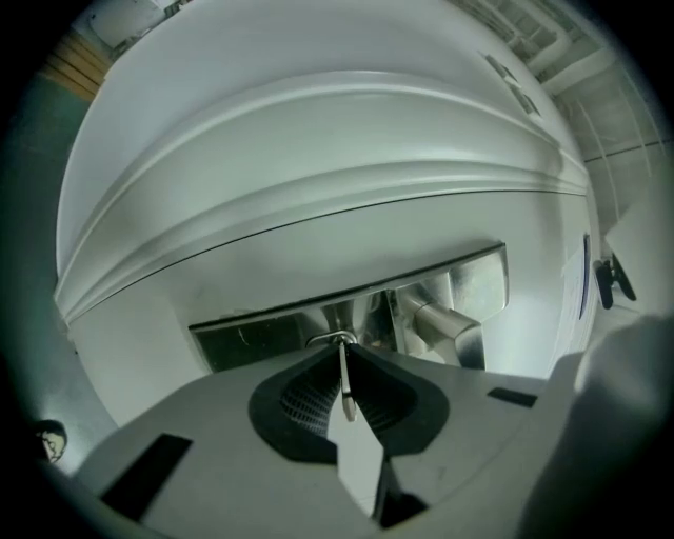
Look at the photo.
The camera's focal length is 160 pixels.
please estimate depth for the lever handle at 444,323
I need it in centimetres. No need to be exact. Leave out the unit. 8
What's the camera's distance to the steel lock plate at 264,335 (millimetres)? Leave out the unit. 107
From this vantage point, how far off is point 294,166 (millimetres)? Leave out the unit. 105
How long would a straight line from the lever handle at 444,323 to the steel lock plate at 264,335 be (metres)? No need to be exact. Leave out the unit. 0.12
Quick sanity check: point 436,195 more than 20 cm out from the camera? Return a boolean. false
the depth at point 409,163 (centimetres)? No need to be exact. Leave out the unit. 11
